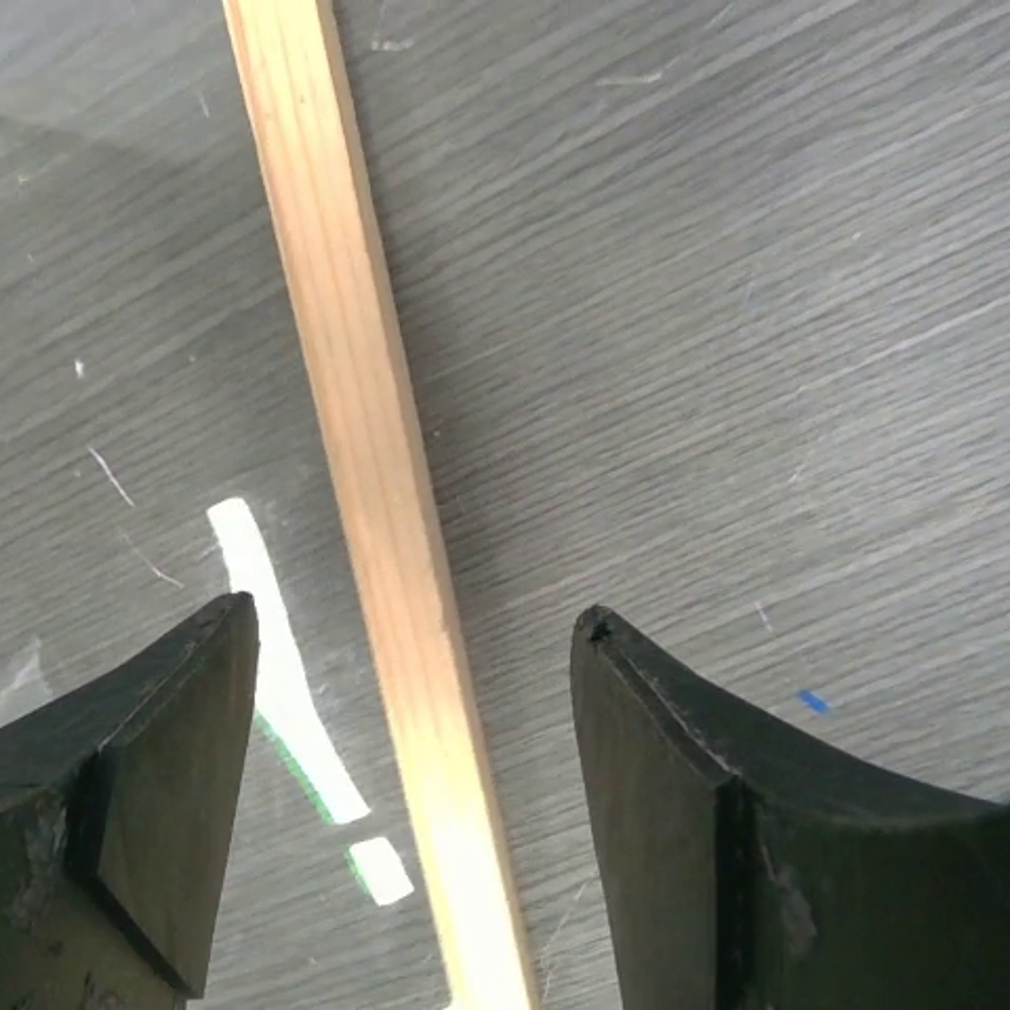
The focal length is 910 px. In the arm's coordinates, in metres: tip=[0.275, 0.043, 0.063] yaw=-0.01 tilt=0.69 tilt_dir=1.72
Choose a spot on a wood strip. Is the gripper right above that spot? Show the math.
Wood strip: pixel (362, 377)
Where the gripper would land: (437, 569)
Error right in the picture: about -0.014 m
Error up in the picture: about 0.039 m
Picture right, in the arm's axes = (cos(yaw), sin(yaw)) = (cos(-0.01), sin(-0.01)) = (1.000, -0.010)
Picture up, in the arm's axes = (-sin(yaw), cos(yaw)) = (0.010, 1.000)
Move = error right * picture right + error up * picture up = -0.014 * (1.000, -0.010) + 0.039 * (0.010, 1.000) = (-0.014, 0.039) m
New position = tip + move = (0.275, 0.043) + (-0.014, 0.039) = (0.261, 0.082) m
Length of the move = sqrt((-0.014)^2 + 0.039^2) = 0.041 m
Lined up (within 0.02 m)? 0.041 >= 0.02, so no
